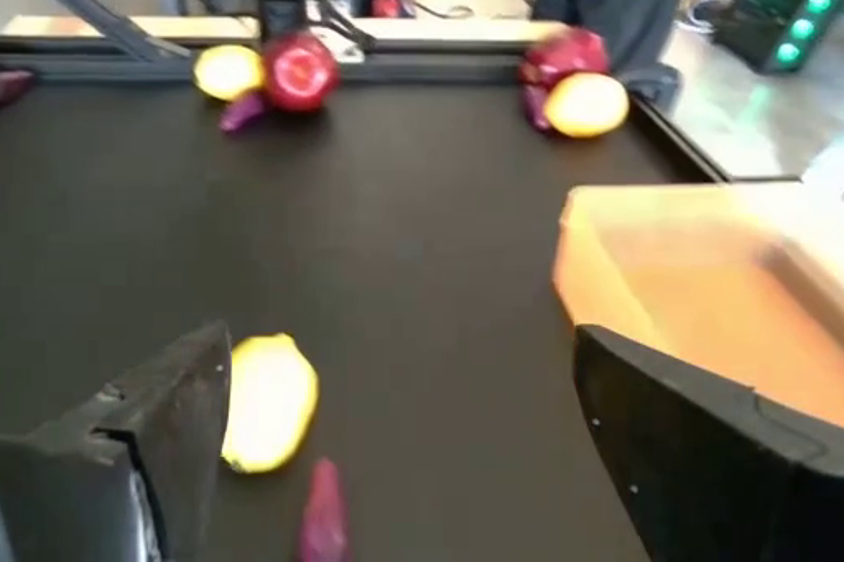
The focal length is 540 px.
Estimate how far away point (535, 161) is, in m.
0.49
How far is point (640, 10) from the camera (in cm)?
117.7
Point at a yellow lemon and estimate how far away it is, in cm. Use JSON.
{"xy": [229, 69], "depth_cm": 52.4}
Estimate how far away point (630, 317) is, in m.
0.28
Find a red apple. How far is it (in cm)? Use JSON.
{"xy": [300, 59], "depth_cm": 49.9}
